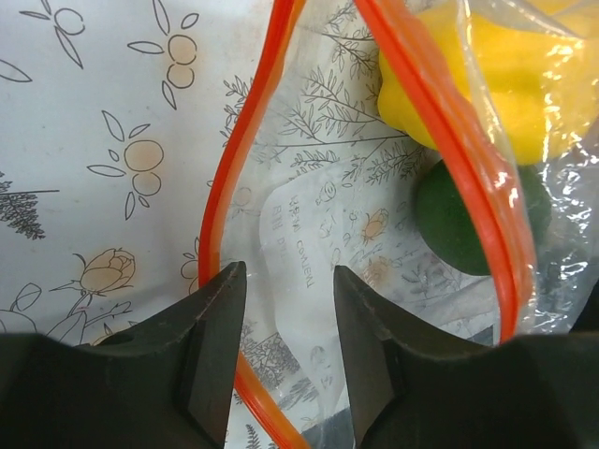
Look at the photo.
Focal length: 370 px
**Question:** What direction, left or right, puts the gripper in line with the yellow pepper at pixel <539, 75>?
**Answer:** Looks like right.

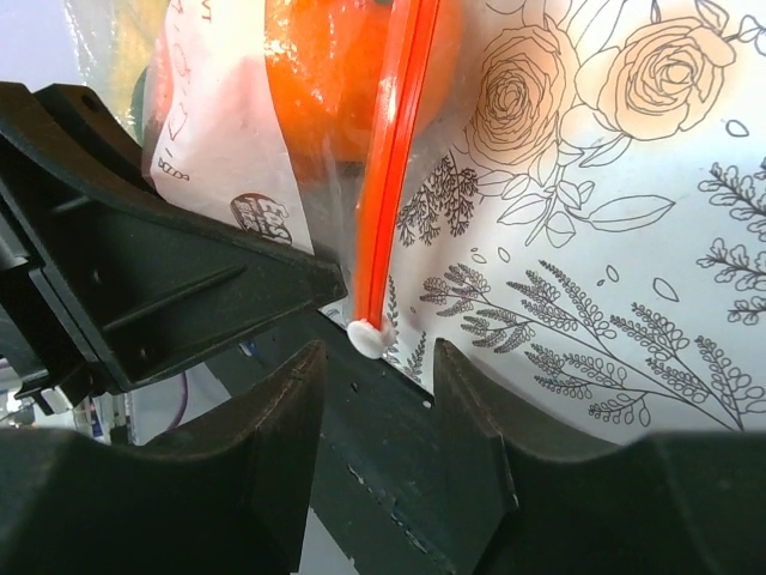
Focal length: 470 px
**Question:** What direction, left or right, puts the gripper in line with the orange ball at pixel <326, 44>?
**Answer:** Looks like left.

